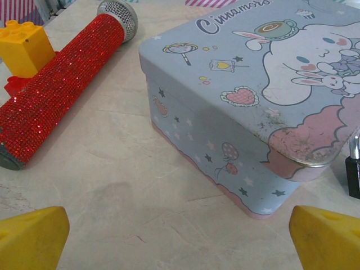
**sideways + vertical offset from gripper axis to the red glitter microphone at (62,91)
(in millimeters)**
It needs 99 millimetres to the left and 24 millimetres up.

**Is the padlock at (354,177) to the gripper's left or to its right?**
Right!

**Do I correct left or right to get aligned with the tin at (253,84)?**
It's right for the tin at (253,84).

**How far forward, along the gripper's axis, is the red glitter microphone at (62,91) from the tips of the jaws in millimeters?**
The red glitter microphone at (62,91): 119 millimetres.

**Figure out if the end effector must move up or down in its own image frame to point at the tin at (253,84).**
Up, in its own frame.

